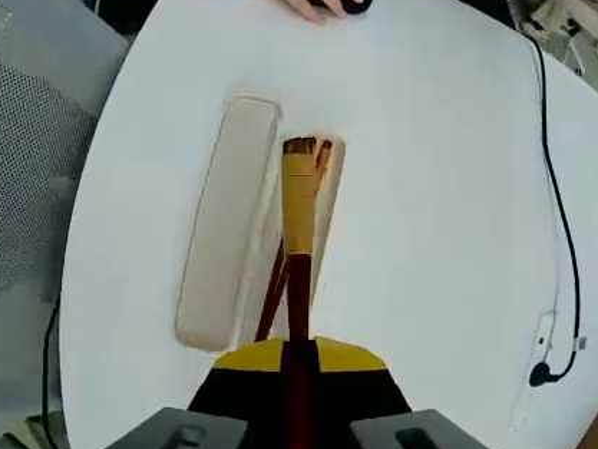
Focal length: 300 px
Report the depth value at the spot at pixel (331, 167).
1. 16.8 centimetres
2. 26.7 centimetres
2.
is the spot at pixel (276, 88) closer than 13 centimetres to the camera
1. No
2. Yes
1.
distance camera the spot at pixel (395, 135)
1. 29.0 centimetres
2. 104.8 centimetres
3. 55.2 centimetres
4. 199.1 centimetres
1.
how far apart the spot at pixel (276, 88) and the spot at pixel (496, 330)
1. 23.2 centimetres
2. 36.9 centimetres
2.
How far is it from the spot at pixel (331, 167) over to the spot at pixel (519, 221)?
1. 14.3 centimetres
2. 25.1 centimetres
2.
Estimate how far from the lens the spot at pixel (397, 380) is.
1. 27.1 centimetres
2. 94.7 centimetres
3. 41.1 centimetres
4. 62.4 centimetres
1.
